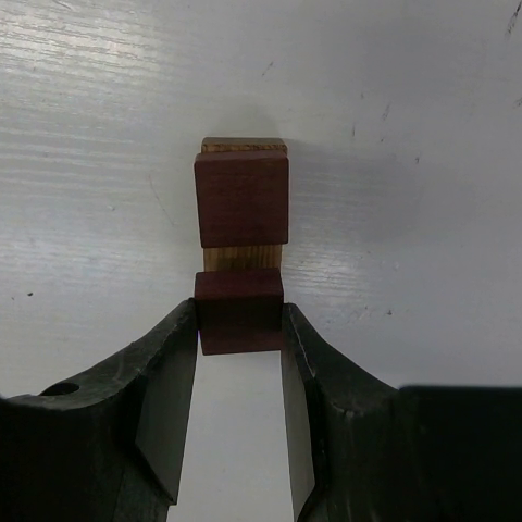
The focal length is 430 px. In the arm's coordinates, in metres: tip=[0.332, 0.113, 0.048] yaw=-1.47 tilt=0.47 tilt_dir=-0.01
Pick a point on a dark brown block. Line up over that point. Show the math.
Dark brown block: at (239, 313)
Spot straight below the gripper: (238, 312)
Gap right in the picture ≈ 0.000 m
Gap up in the picture ≈ 0.002 m
Picture right, in the arm's axes = (cos(yaw), sin(yaw)) = (cos(-1.47), sin(-1.47)) = (0.101, -0.995)
Picture up, in the arm's axes = (-sin(yaw), cos(yaw)) = (0.995, 0.101)
Move = gap right × picture right + gap up × picture up = 0.000 × (0.101, -0.995) + 0.002 × (0.995, 0.101) = (0.002, 0.000) m
Goal = tip + move = (0.332, 0.113) + (0.002, 0.000) = (0.334, 0.113) m
Length of the move = √(0.002² + 0.000²) = 0.002 m
Lined up before moving (within 0.02 m)? 0.002 < 0.02, so yes
